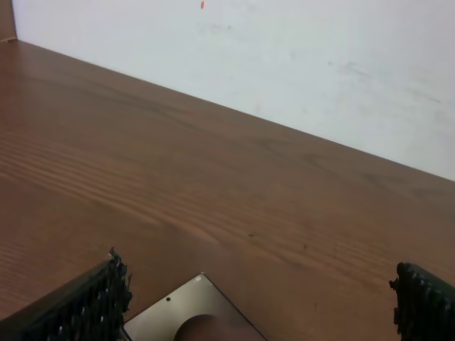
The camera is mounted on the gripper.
How far off is the phone at (190, 301) from the hand's fingertips (mm)? -> 181 millimeters
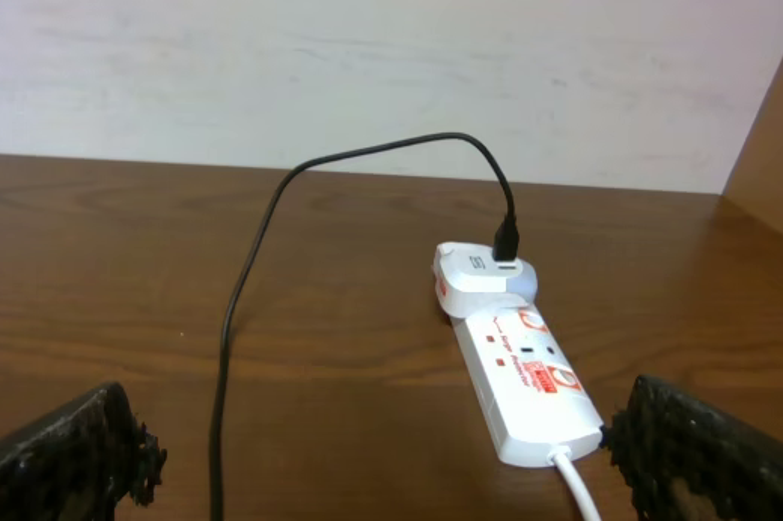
How far off is the strip at (381, 476) from the hand's fingertips (mm)? -> 193 millimeters
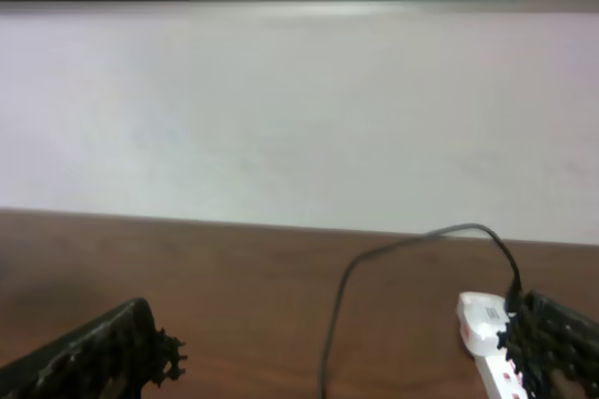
How far off is the socket at (490, 332) from the hand's fingertips (mm)? -> 299 millimeters
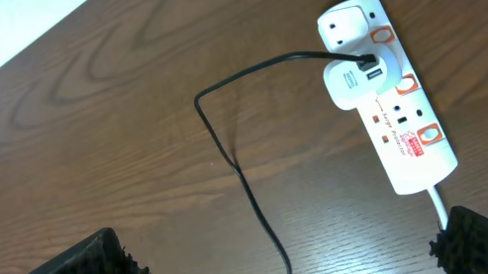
How far off is the socket at (386, 127) from the hand's fingertips (mm)? -> 261 millimeters
